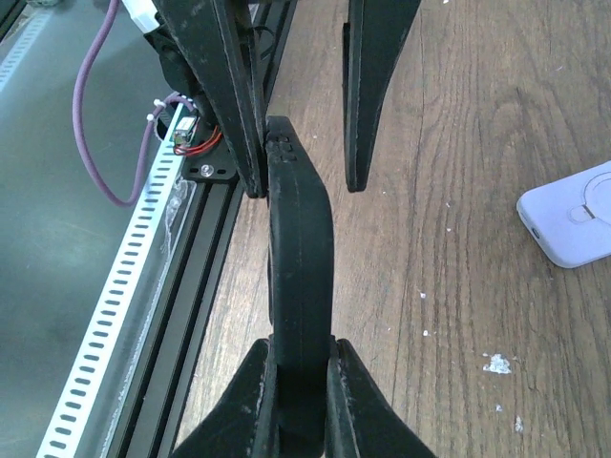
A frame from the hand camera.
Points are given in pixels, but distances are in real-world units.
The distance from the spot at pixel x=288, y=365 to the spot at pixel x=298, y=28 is 536 mm.
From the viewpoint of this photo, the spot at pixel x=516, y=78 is 407 mm away.
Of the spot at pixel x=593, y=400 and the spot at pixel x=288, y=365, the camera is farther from the spot at pixel x=593, y=400.
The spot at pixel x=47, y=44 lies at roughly 622 mm from the camera.
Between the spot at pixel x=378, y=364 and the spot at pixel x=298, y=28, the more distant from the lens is the spot at pixel x=298, y=28.
